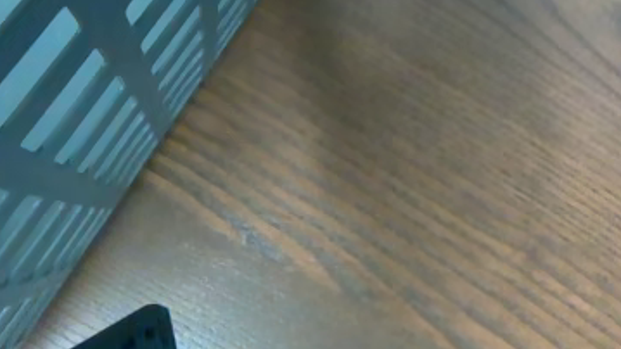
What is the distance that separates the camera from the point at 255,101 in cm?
33.4

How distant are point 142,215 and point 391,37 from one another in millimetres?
178

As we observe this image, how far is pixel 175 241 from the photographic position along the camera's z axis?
319 millimetres

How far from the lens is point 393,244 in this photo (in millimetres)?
328

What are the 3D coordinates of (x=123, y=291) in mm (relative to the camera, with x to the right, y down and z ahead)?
(-95, 60, 314)

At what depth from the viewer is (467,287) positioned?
1.073 ft

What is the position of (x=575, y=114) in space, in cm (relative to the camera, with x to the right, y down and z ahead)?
(17.5, -3.9, 34.9)

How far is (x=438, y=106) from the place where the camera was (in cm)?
34.2

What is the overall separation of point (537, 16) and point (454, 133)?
0.345 ft

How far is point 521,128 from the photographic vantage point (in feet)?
1.13

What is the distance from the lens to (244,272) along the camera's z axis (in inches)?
12.58

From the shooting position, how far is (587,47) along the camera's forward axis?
0.36 metres

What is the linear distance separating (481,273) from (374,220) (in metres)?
0.07

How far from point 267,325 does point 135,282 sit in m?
0.07

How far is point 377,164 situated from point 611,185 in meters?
0.16

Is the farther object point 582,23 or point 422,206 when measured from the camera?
point 582,23

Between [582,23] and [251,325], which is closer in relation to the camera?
[251,325]

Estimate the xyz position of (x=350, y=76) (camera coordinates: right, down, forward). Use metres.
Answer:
(0.025, -0.060, 0.341)

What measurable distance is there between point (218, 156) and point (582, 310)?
0.777 feet

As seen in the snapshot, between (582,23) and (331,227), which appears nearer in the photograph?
(331,227)

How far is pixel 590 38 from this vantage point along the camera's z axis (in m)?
0.36
